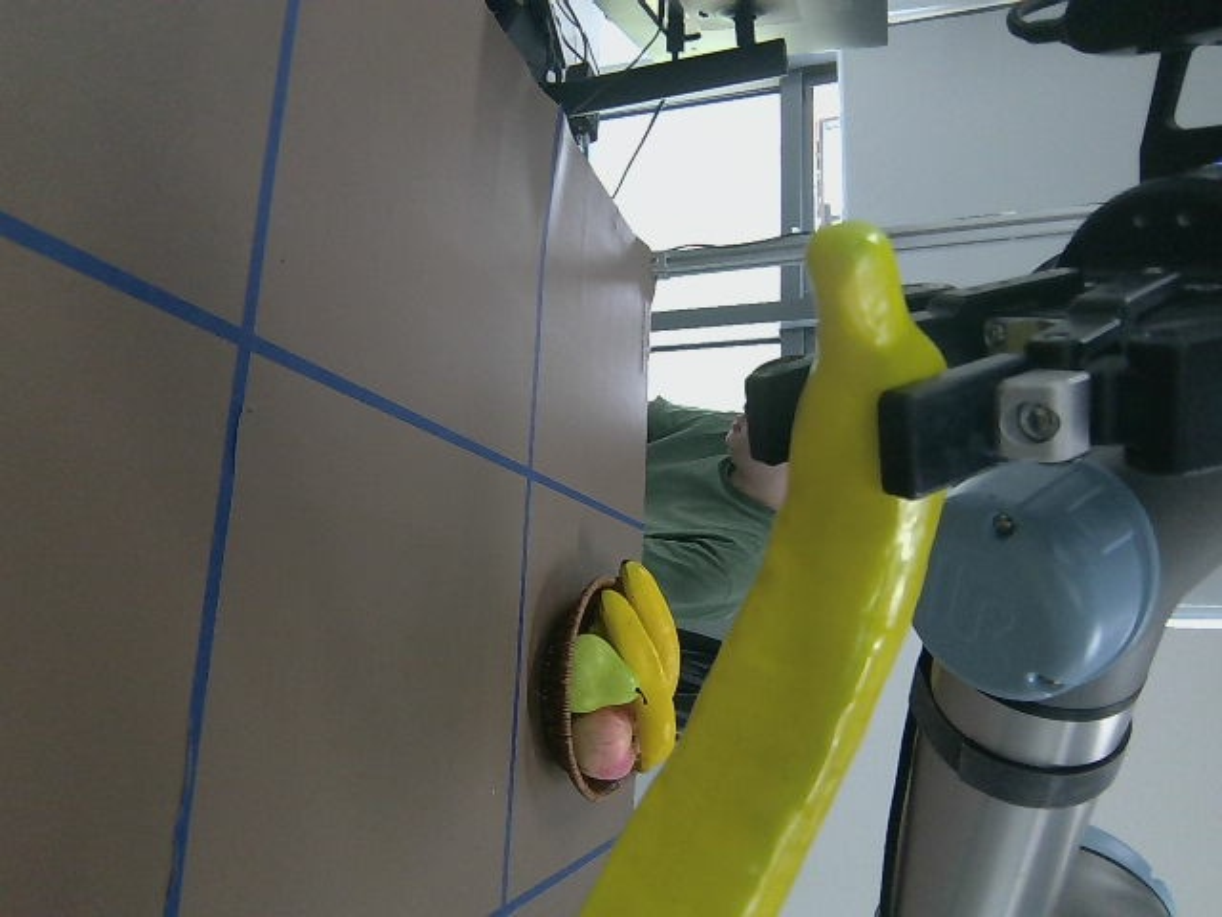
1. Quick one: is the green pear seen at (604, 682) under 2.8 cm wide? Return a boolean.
False
